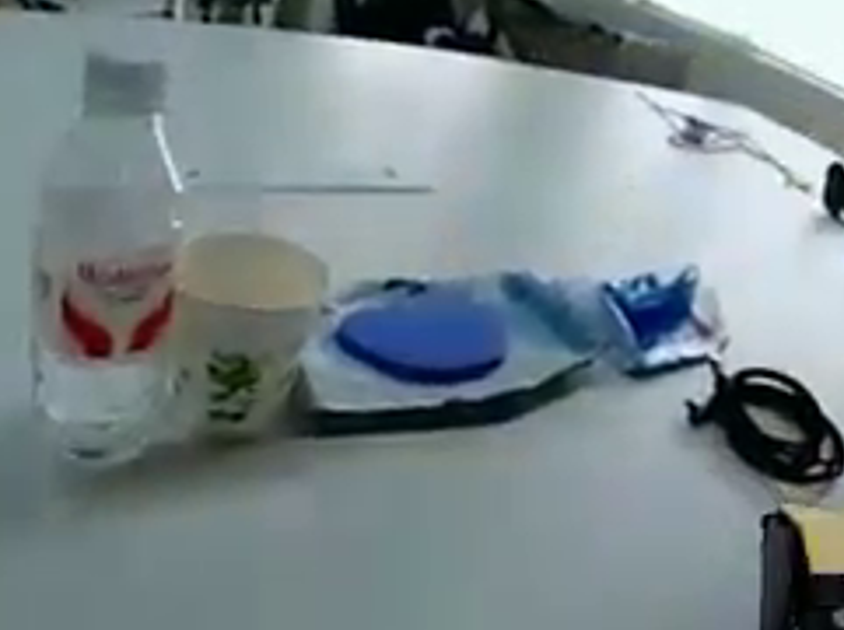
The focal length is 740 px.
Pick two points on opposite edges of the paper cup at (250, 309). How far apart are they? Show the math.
Real size ~ 9.6 cm
Edge pixels: (240, 435), (257, 232)
Size in pixels = sqrt((257 - 240)**2 + (435 - 232)**2) = 204 px
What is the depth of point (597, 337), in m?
0.457
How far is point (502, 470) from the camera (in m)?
0.358
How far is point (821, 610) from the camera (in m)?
0.070
